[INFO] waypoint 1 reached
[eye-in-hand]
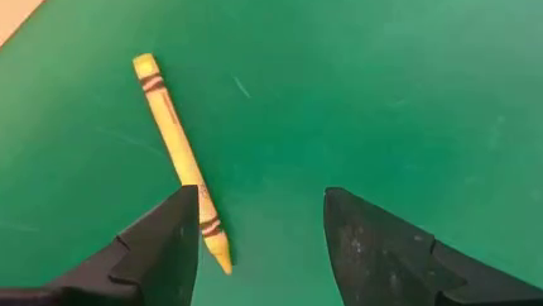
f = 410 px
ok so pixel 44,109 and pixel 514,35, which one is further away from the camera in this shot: pixel 44,109
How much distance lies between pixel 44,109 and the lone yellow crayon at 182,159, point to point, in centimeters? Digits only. 7.0
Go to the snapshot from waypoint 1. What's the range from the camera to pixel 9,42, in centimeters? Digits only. 16.6
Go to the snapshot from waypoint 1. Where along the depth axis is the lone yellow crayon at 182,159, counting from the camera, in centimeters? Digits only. 15.7
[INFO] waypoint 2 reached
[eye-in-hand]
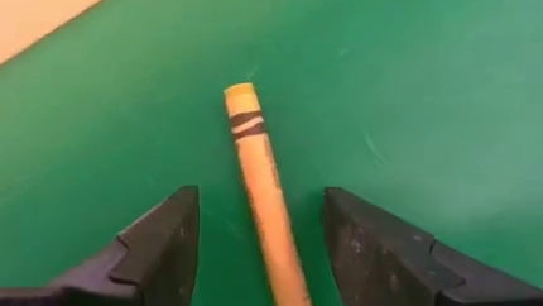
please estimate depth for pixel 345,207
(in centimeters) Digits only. 9.4
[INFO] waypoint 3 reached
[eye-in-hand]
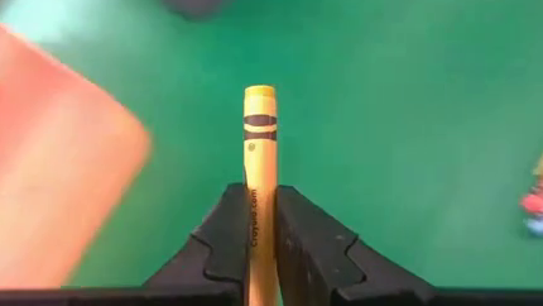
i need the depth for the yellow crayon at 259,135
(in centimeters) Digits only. 10.2
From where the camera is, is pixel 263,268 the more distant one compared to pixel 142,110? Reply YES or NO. NO
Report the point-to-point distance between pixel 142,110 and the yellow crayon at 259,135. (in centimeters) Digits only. 21.1
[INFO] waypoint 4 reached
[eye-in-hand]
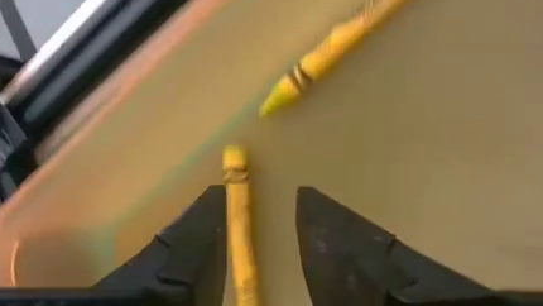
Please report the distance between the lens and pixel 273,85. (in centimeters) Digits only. 16.0
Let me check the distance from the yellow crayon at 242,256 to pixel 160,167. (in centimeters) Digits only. 5.1
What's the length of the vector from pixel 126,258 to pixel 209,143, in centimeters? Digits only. 6.7
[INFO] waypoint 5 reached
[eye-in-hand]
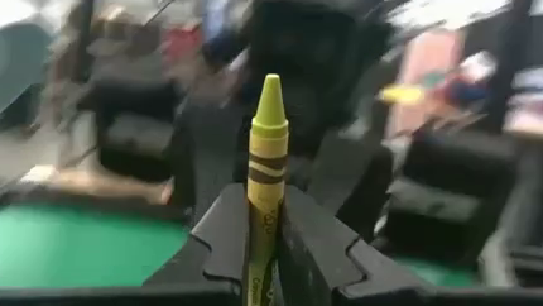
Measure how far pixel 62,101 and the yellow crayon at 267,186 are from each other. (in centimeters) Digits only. 102.2
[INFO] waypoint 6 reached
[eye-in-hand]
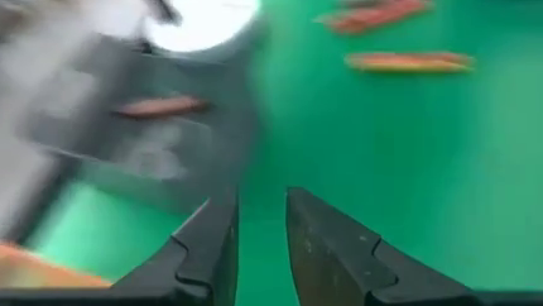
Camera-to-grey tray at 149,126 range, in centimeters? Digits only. 42.1
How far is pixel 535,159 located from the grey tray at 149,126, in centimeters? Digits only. 33.6
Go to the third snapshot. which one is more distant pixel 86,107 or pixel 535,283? pixel 86,107
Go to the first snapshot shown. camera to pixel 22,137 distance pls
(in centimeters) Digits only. 17.3
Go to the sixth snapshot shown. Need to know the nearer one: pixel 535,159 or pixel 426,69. pixel 535,159
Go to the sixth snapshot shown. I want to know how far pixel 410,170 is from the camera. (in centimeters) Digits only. 32.9
